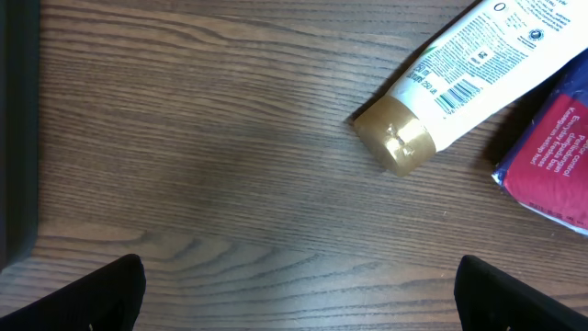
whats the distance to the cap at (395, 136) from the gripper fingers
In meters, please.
0.11 m
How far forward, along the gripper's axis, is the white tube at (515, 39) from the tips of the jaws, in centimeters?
12 cm
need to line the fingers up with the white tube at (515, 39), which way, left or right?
right
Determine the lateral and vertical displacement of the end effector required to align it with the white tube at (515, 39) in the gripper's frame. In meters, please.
0.13 m to the right, 0.06 m up
